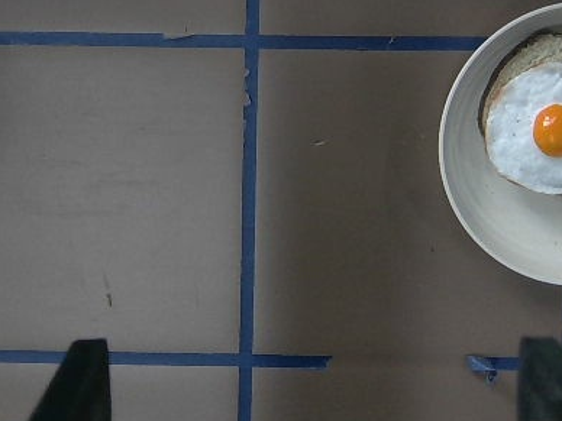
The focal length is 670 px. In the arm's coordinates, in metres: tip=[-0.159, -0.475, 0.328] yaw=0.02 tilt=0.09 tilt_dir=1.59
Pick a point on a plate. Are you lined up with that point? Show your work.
Plate: at (543, 236)
Spot straight below the gripper: (277, 180)
Offset right in the image ≈ 0.193 m
Offset up in the image ≈ -0.043 m
Image right, in the arm's axes = (cos(yaw), sin(yaw)) = (cos(0.02), sin(0.02)) = (1.000, 0.020)
Image up, in the arm's axes = (-sin(yaw), cos(yaw)) = (-0.020, 1.000)
Move = offset right * image right + offset up * image up = 0.193 * (1.000, 0.020) + (-0.043) * (-0.020, 1.000) = (0.194, -0.039) m
Target = tip + move = (-0.159, -0.475) + (0.194, -0.039) = (0.035, -0.514) m
Length of the move = sqrt(0.194^2 + (-0.039)^2) = 0.198 m
Lined up (within 0.02 m)? 0.198 >= 0.02, so no
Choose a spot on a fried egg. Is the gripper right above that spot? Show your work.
Fried egg: at (552, 120)
Spot straight below the gripper: (277, 180)
Offset right in the image ≈ 0.186 m
Offset up in the image ≈ 0.042 m
Image right, in the arm's axes = (cos(yaw), sin(yaw)) = (cos(0.02), sin(0.02)) = (1.000, 0.020)
Image up, in the arm's axes = (-sin(yaw), cos(yaw)) = (-0.020, 1.000)
Move = offset right * image right + offset up * image up = 0.186 * (1.000, 0.020) + 0.042 * (-0.020, 1.000) = (0.185, 0.046) m
Target = tip + move = (-0.159, -0.475) + (0.185, 0.046) = (0.026, -0.429) m
Length of the move = sqrt(0.185^2 + 0.046^2) = 0.191 m
Lined up (within 0.02 m)? 0.191 >= 0.02, so no
